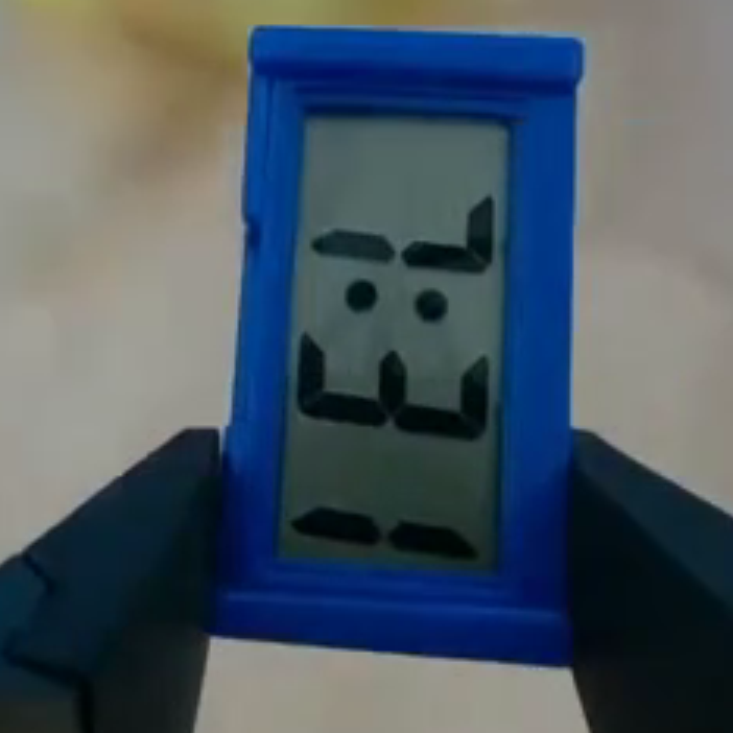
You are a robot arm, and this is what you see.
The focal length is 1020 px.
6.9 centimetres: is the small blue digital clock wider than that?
No.
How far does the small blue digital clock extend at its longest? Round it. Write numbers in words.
Six centimetres.
